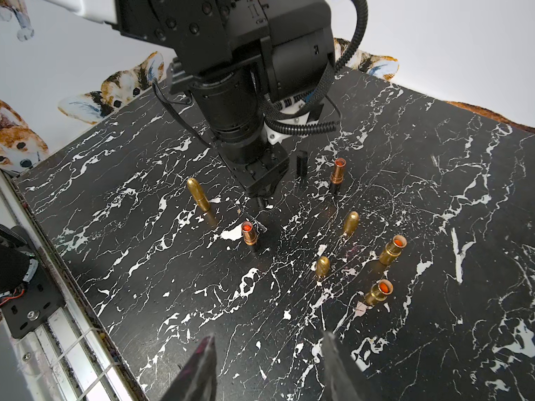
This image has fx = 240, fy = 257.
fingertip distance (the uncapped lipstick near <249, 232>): 23.1 cm
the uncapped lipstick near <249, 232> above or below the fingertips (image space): above
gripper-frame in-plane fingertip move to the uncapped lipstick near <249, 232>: left: 3.2 cm / down: 7.9 cm
